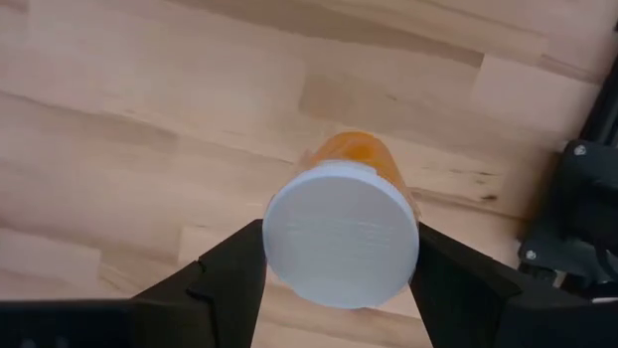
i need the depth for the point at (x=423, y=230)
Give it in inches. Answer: about 3.7 inches
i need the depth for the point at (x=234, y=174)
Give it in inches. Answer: about 12.3 inches
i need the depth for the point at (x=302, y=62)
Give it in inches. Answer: about 11.4 inches
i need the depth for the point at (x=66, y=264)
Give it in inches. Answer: about 13.2 inches
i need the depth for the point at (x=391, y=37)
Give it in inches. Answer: about 11.3 inches
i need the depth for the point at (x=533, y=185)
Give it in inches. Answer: about 12.6 inches
